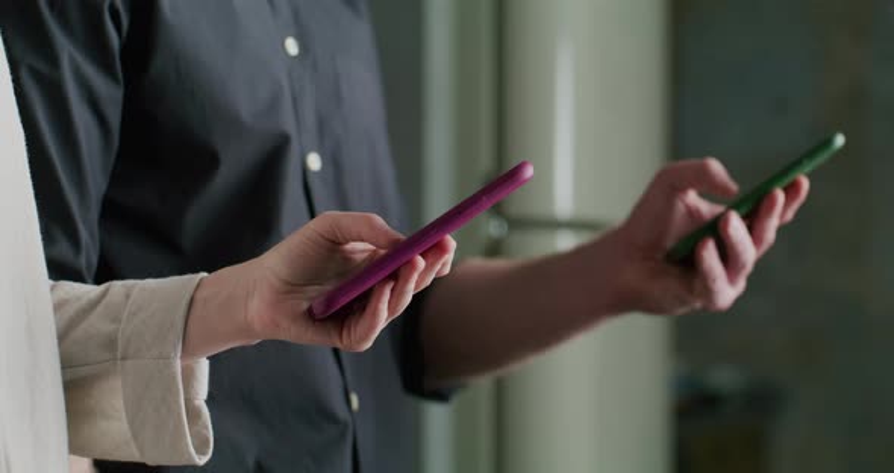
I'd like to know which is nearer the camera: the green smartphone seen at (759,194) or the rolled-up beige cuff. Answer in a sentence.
The rolled-up beige cuff sits closer.
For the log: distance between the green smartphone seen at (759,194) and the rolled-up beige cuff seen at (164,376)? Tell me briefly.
Looks like 0.44 m.
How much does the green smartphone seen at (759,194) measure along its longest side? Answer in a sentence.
That's around 0.14 m.
